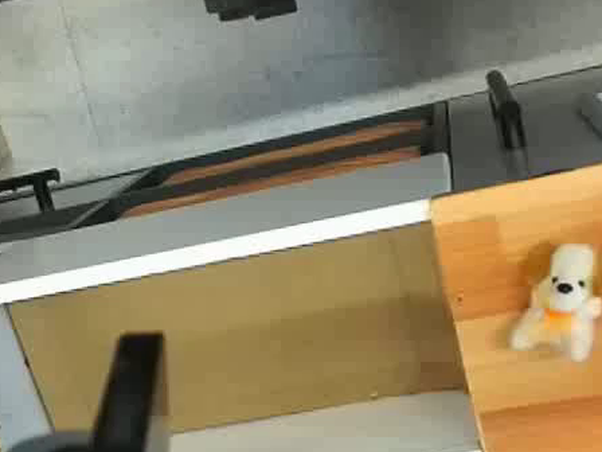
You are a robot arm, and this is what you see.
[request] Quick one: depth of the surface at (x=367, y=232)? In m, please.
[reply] 0.619 meters.
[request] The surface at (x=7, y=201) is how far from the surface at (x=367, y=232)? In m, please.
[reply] 0.624 meters.
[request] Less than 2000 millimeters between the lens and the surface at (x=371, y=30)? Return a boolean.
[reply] True
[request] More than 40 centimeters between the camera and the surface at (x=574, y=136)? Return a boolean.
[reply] True
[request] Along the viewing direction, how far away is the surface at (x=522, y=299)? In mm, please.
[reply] 591 millimeters.
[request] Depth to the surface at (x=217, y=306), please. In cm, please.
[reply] 71.6 centimeters.
